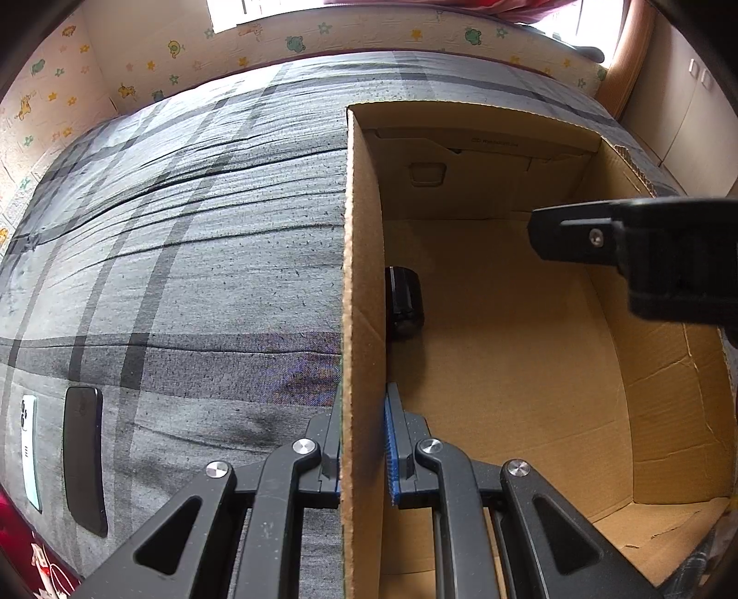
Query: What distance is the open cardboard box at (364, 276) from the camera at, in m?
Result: 0.106 m
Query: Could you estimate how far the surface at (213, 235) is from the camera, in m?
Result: 0.256 m
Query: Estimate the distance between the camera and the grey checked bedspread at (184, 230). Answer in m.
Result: 0.265 m
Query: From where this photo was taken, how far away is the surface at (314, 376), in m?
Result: 0.186 m
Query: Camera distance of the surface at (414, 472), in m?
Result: 0.074 m
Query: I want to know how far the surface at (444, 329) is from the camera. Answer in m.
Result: 0.197 m
